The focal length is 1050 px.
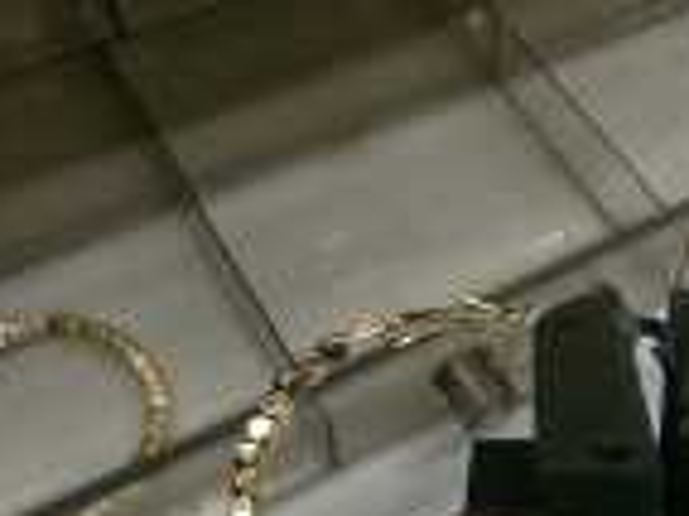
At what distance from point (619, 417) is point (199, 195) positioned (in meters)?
0.147

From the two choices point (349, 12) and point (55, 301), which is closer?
point (55, 301)

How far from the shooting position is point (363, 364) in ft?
0.510

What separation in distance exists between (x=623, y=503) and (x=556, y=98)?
0.541ft

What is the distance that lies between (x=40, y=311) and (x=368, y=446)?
68mm

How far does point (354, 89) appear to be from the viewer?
233 millimetres

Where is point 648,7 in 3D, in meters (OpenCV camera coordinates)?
(0.072, -0.060, 0.246)

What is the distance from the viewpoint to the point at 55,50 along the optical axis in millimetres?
184

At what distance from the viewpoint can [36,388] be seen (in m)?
0.193

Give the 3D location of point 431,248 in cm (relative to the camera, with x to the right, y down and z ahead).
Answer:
(1.8, -0.2, 20.7)

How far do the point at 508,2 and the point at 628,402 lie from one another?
7.05 inches

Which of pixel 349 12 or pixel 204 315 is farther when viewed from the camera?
pixel 349 12

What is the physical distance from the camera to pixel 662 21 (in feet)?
0.797

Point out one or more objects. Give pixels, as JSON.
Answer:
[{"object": "gold beaded bracelet", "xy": [310, 470]}]

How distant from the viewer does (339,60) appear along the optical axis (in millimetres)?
238

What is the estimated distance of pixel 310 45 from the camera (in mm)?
240

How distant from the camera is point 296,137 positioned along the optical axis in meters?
0.226

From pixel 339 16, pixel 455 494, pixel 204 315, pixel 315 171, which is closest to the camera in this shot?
pixel 455 494
